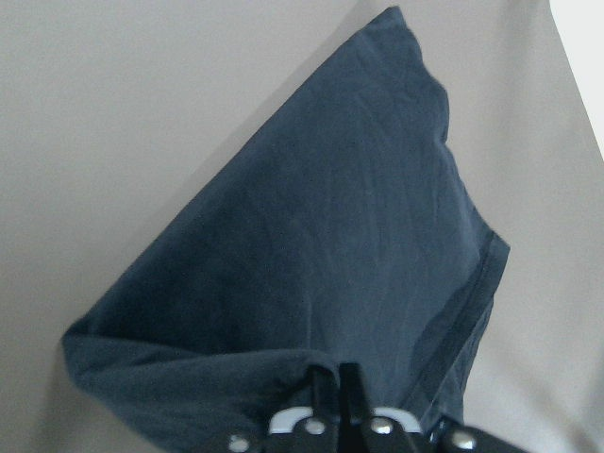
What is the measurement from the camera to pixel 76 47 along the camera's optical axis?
0.720 ft

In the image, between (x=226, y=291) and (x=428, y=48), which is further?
(x=428, y=48)

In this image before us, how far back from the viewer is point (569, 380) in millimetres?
590

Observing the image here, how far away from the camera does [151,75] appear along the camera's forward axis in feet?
0.792

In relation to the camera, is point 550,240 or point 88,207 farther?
point 550,240

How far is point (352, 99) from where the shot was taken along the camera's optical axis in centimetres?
31.8

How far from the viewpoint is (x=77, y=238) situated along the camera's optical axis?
0.715ft

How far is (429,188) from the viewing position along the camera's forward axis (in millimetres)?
377

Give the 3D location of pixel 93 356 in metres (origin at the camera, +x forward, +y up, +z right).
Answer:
(0.209, -0.061, -0.099)

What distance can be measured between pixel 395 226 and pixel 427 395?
146 mm

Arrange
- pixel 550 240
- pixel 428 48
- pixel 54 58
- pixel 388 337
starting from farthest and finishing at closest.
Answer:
pixel 550 240 → pixel 428 48 → pixel 388 337 → pixel 54 58

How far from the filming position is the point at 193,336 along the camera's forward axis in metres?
0.235

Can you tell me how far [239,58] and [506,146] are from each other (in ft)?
1.107

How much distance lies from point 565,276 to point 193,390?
0.561m

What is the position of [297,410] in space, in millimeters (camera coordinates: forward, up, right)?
(127, -53, -1)

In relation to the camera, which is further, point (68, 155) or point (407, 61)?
point (407, 61)

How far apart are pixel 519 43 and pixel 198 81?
16.18 inches

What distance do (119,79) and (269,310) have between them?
0.152 meters

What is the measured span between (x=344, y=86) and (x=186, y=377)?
0.223m

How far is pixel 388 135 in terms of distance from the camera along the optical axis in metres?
0.342

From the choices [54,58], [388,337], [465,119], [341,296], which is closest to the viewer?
[54,58]

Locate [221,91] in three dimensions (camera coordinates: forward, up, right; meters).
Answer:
(0.267, 0.084, -0.049)

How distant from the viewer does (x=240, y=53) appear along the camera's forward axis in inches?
10.85
